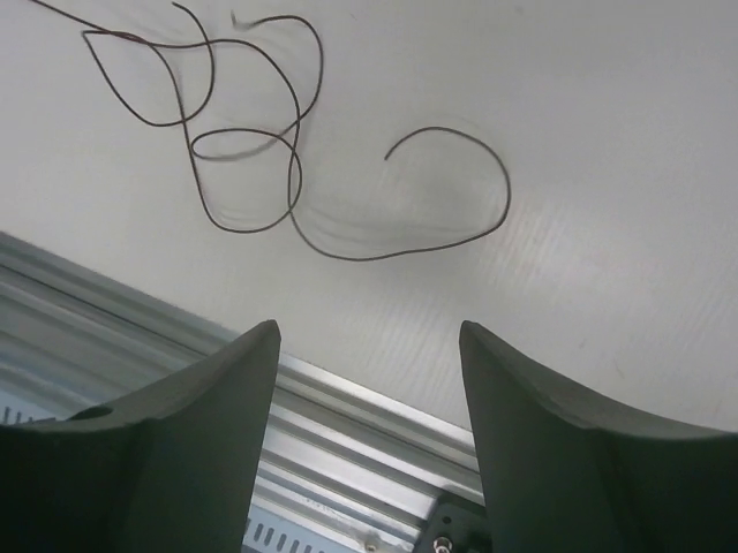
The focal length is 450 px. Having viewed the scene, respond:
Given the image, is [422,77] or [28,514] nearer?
[28,514]

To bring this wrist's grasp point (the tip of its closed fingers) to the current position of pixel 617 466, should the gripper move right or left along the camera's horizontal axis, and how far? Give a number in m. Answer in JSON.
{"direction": "right", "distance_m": 0.032}

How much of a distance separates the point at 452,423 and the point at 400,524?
0.302 feet

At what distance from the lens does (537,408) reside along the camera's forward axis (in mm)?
81

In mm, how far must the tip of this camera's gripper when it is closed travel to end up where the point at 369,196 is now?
164

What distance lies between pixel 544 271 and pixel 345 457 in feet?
0.640

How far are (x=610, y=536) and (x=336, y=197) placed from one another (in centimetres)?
26.0

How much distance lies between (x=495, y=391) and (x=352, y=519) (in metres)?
0.282

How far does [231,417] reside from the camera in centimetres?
10.2

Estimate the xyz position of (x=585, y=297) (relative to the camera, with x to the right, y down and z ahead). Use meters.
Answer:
(0.137, 0.010, 0.286)

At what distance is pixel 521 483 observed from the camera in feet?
0.294

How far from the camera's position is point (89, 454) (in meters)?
0.052

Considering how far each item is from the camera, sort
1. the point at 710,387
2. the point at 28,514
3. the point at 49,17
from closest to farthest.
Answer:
the point at 28,514, the point at 710,387, the point at 49,17

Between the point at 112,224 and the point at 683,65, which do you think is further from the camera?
the point at 112,224

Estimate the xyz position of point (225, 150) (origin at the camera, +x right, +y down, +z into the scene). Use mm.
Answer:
(-98, -90, 304)

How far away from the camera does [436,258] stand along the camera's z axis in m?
0.296

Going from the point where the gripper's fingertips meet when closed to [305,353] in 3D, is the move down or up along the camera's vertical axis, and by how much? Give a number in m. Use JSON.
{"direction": "down", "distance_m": 0.033}

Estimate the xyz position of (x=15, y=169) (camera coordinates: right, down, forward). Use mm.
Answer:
(-263, -84, 330)

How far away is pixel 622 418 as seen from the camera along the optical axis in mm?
72

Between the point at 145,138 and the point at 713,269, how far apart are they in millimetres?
379

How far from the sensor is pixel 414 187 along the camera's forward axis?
0.951 feet

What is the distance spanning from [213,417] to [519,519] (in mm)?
66

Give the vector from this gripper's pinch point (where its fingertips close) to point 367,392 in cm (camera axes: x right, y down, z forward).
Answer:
(-0.1, 6.1, 17.2)

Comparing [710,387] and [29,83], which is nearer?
[710,387]

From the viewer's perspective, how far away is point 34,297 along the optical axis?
0.348 meters

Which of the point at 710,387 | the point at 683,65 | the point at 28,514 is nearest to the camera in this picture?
the point at 28,514

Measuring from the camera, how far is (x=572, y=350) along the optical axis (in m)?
0.293
